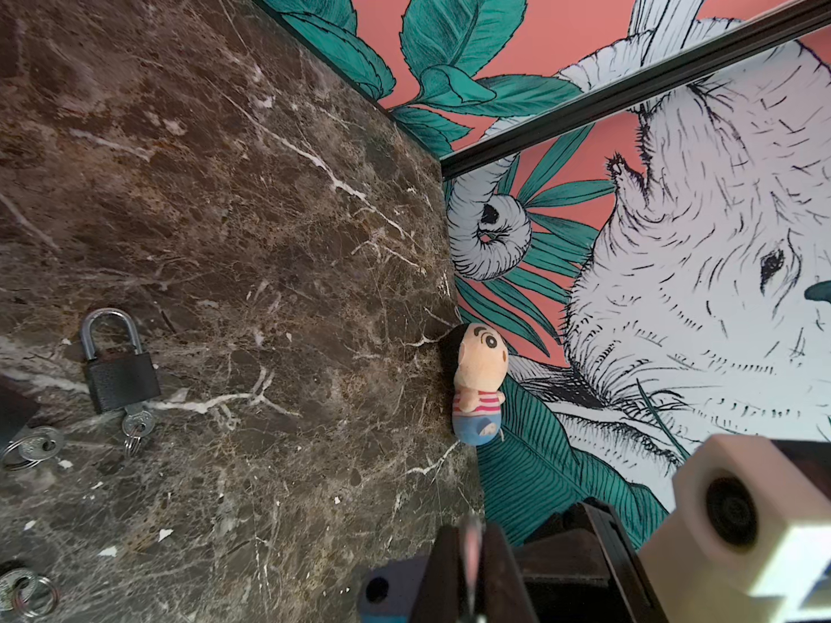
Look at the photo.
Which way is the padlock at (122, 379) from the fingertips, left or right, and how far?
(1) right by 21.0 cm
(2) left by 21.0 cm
2
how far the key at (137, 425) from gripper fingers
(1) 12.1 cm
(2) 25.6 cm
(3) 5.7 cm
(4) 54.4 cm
2
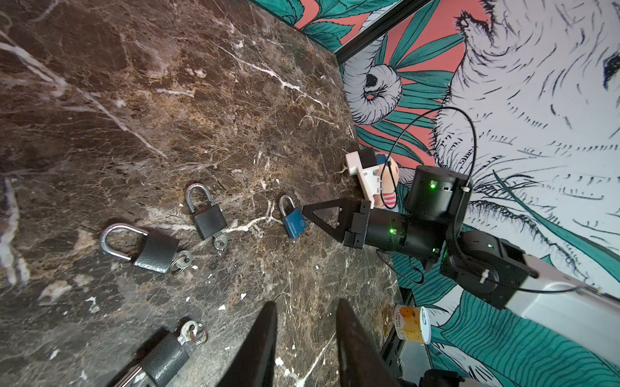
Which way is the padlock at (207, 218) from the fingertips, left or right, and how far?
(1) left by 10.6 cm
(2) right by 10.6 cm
1
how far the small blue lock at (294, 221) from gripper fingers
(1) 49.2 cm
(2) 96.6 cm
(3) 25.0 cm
3
